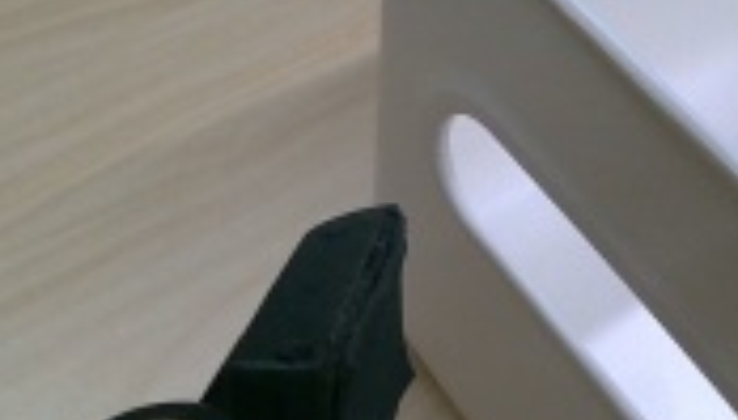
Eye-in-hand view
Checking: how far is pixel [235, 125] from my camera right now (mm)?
299 millimetres
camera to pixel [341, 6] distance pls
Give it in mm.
334 millimetres
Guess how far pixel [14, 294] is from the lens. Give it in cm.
26.0 centimetres
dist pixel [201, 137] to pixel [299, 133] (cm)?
2.9 centimetres
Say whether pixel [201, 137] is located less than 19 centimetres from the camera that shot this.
Nope
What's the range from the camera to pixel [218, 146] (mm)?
293 millimetres
